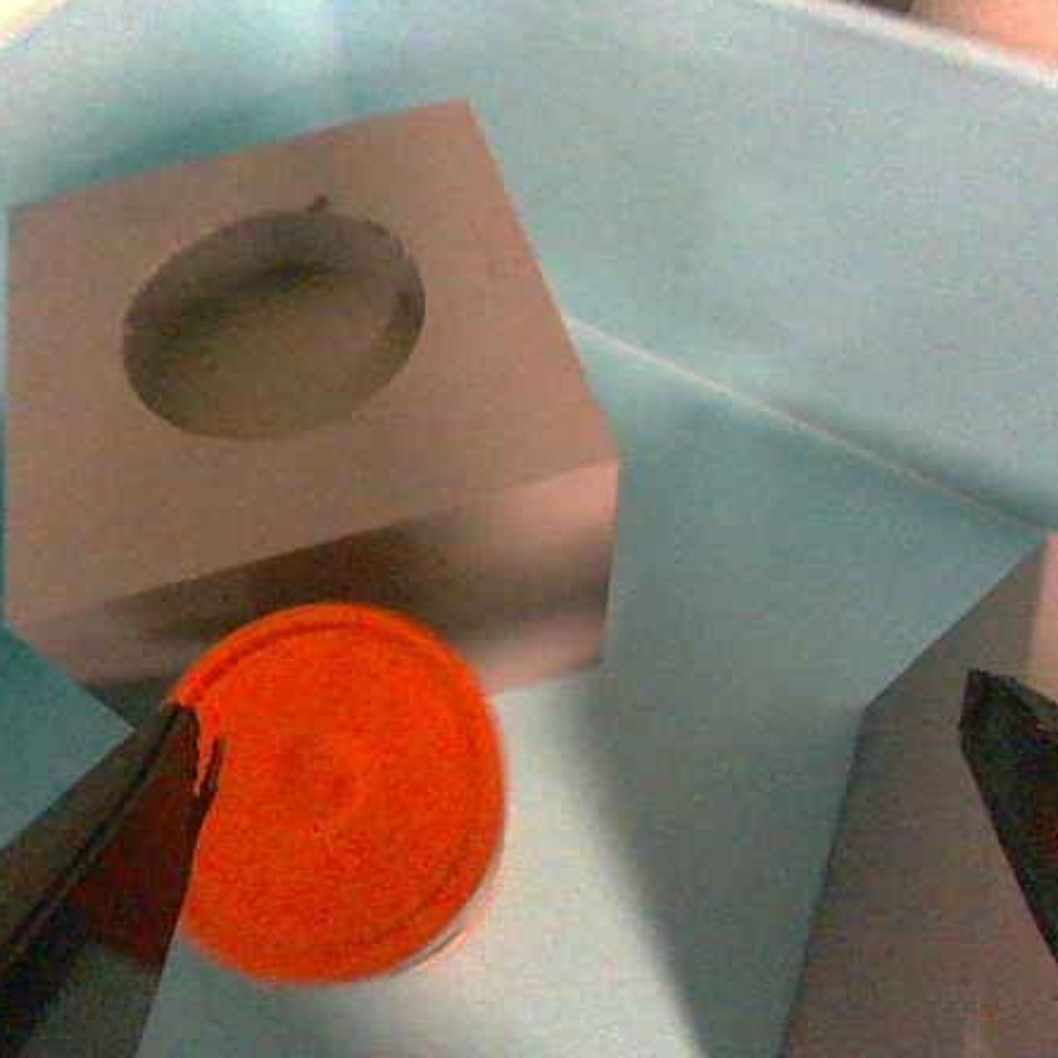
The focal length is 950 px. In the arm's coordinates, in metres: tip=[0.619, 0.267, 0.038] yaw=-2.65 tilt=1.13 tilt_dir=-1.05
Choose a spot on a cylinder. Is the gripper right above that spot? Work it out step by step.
Cylinder: at (336, 785)
Where the gripper would land: (531, 914)
Offset right in the picture ≈ -0.026 m
Offset up in the picture ≈ -0.001 m
Picture right, in the arm's axes = (cos(yaw), sin(yaw)) = (cos(-2.65), sin(-2.65)) = (-0.882, -0.472)
Picture up, in the arm's axes = (-sin(yaw), cos(yaw)) = (0.472, -0.882)
Move = offset right * picture right + offset up * picture up = -0.026 * (-0.882, -0.472) + (-0.001) * (0.472, -0.882) = (0.022, 0.013) m
New position = tip + move = (0.619, 0.267) + (0.022, 0.013) = (0.641, 0.280) m
Distance to move = sqrt(0.022^2 + 0.013^2) = 0.026 m
Lined up (within 0.02 m)? 0.026 >= 0.02, so no
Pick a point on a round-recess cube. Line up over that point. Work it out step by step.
Round-recess cube: at (300, 417)
Where the gripper would land: (531, 914)
Offset right in the picture ≈ -0.038 m
Offset up in the picture ≈ 0.061 m
Picture right, in the arm's axes = (cos(yaw), sin(yaw)) = (cos(-2.65), sin(-2.65)) = (-0.882, -0.472)
Picture up, in the arm's axes = (-sin(yaw), cos(yaw)) = (0.472, -0.882)
Move = offset right * picture right + offset up * picture up = -0.038 * (-0.882, -0.472) + 0.061 * (0.472, -0.882) = (0.062, -0.036) m
New position = tip + move = (0.619, 0.267) + (0.062, -0.036) = (0.681, 0.231) m
Distance to move = sqrt(0.062^2 + (-0.036)^2) = 0.072 m
Lined up already (within 0.02 m)? 0.072 >= 0.02, so no
